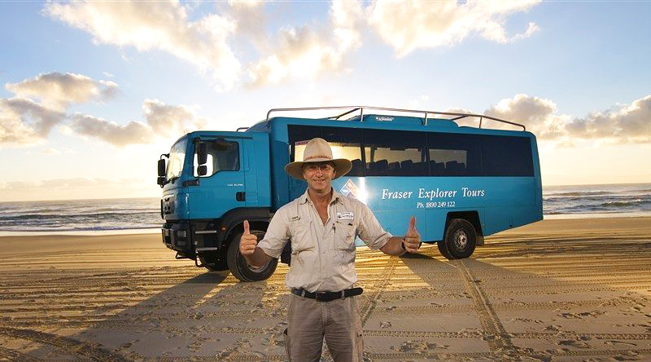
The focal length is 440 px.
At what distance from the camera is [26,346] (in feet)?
16.5

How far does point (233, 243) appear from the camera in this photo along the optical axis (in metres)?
8.52

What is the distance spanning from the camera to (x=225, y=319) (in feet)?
19.5

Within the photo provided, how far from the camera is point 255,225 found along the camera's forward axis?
29.0ft

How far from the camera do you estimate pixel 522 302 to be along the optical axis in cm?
644

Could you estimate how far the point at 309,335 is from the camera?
273cm

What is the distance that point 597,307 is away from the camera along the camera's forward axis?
604 centimetres

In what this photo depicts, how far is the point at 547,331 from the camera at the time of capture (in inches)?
200

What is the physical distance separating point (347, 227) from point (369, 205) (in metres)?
7.15

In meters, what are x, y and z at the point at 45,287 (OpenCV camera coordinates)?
(-5.45, 2.07, 8.64)

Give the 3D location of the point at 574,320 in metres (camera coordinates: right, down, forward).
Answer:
(3.07, 1.72, 5.46)

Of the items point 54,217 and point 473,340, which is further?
point 54,217

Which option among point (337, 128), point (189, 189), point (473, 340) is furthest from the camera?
point (337, 128)

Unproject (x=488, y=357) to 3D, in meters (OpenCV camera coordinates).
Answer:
(1.58, 1.71, 4.29)

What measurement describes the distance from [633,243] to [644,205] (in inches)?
993

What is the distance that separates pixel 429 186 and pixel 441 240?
140cm

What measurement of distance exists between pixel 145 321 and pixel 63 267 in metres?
7.03

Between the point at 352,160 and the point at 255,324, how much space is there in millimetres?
5123

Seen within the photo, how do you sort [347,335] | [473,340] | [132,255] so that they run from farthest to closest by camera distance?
1. [132,255]
2. [473,340]
3. [347,335]

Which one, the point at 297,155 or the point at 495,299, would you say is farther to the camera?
the point at 297,155

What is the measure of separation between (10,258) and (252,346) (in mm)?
13397

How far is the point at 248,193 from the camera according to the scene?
868 cm

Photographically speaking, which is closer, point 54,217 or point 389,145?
point 389,145
